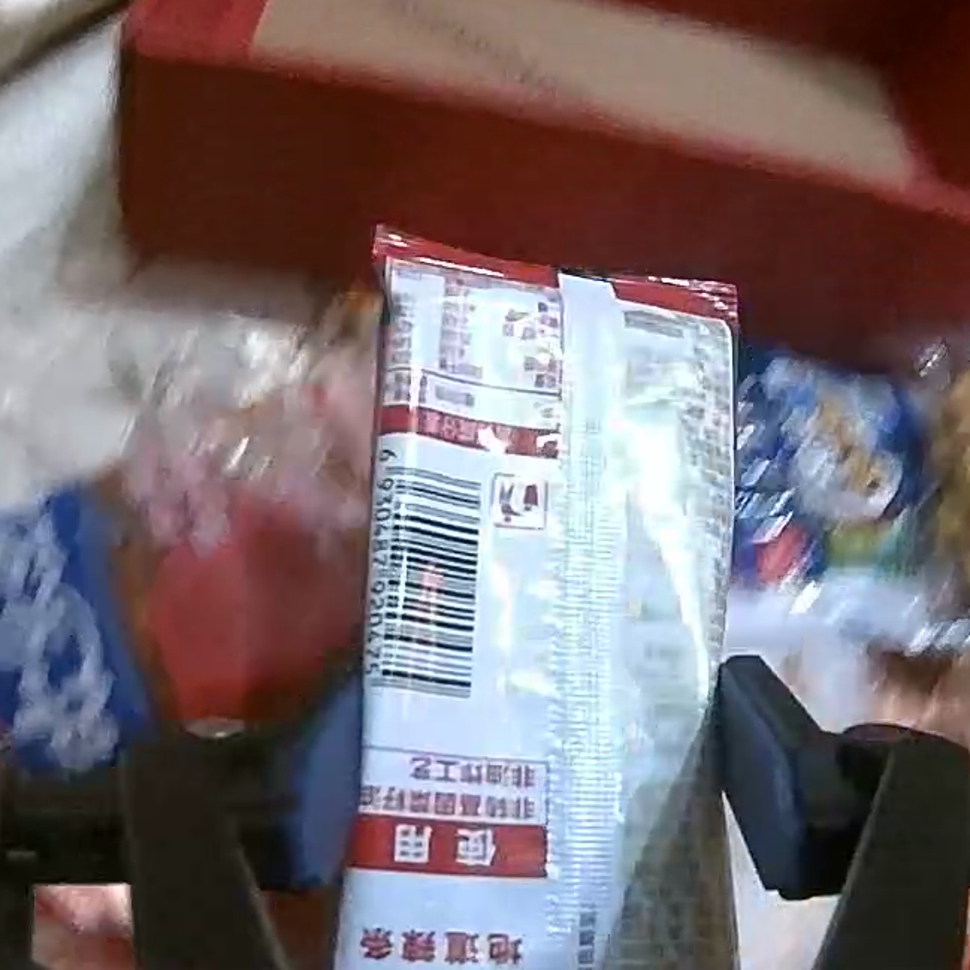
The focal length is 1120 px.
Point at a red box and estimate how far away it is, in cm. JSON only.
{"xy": [268, 159], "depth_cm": 25.8}
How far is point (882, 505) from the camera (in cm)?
27.5
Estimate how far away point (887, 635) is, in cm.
25.6
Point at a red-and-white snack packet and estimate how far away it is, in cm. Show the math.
Position in the image: (550, 455)
Edges: (366, 606), (723, 619)
Apparent size = sqrt((723 - 366)**2 + (619 - 606)**2) = 357 px
Real size ~ 4.7 cm
Depth = focal length * real size / apparent size = 1120 * 4.7 / 357 = 14.7 cm
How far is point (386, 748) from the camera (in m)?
0.13
